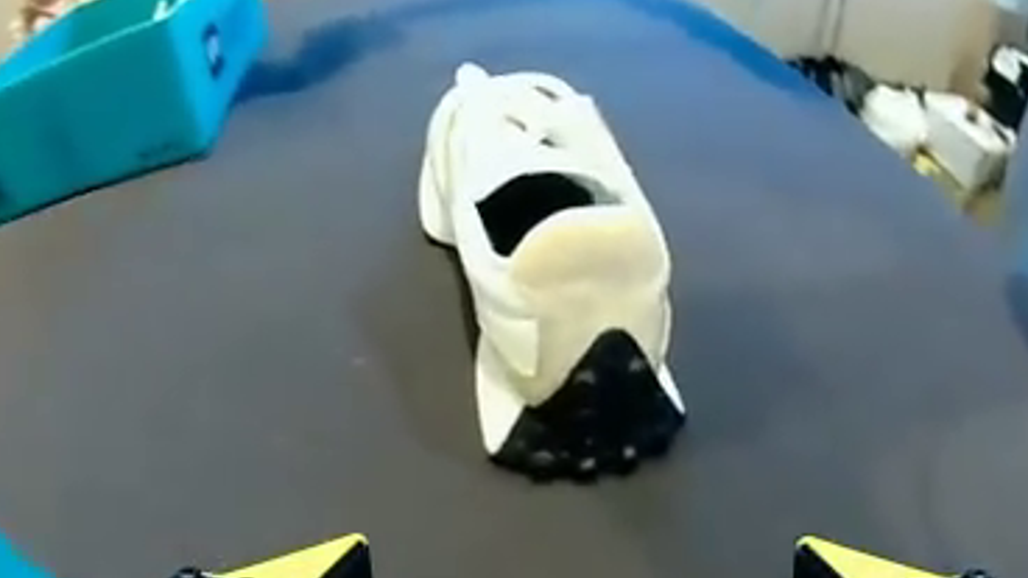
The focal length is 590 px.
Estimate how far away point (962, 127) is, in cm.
194.0
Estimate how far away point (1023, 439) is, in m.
0.278
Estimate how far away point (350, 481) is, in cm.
24.8
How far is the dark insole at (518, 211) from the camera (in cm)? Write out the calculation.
Physical size ≈ 4.3 cm
Edge pixels: (486, 230), (576, 178)
Size in pixels = √((576 - 486)² + (230 - 178)²) = 104 px
Depth = focal length · physical size / size in pixels = 590 · 4.3 / 104 = 24.4 cm
